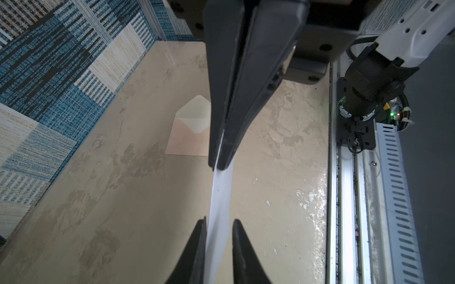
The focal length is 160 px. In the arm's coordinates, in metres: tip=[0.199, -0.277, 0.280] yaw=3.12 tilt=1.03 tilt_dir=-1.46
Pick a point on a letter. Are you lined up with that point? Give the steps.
Letter: at (219, 191)
Spot straight below the gripper: (219, 229)
Offset right in the image ≈ 0.003 m
Offset up in the image ≈ 0.019 m
Image right, in the arm's axes = (cos(yaw), sin(yaw)) = (cos(3.12), sin(3.12)) = (-1.000, 0.022)
Image up, in the arm's axes = (-sin(yaw), cos(yaw)) = (-0.022, -1.000)
Move = offset right · image right + offset up · image up = 0.003 · (-1.000, 0.022) + 0.019 · (-0.022, -1.000) = (-0.003, -0.019) m
New position = tip + move = (0.199, -0.277) + (-0.003, -0.019) = (0.196, -0.296) m
Length of the move = √((-0.003)² + (-0.019)²) = 0.019 m
Lined up (within 0.02 m)? 0.019 < 0.02, so yes
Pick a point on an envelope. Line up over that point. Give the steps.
Envelope: at (187, 139)
Spot straight below the gripper: (219, 229)
Offset right in the image ≈ -0.142 m
Offset up in the image ≈ 0.225 m
Image right, in the arm's axes = (cos(yaw), sin(yaw)) = (cos(3.12), sin(3.12)) = (-1.000, 0.022)
Image up, in the arm's axes = (-sin(yaw), cos(yaw)) = (-0.022, -1.000)
Move = offset right · image right + offset up · image up = -0.142 · (-1.000, 0.022) + 0.225 · (-0.022, -1.000) = (0.137, -0.228) m
New position = tip + move = (0.199, -0.277) + (0.137, -0.228) = (0.336, -0.505) m
Length of the move = √(0.137² + (-0.228)²) = 0.266 m
Lined up before the move (within 0.02 m)? 0.266 ≥ 0.02, so no
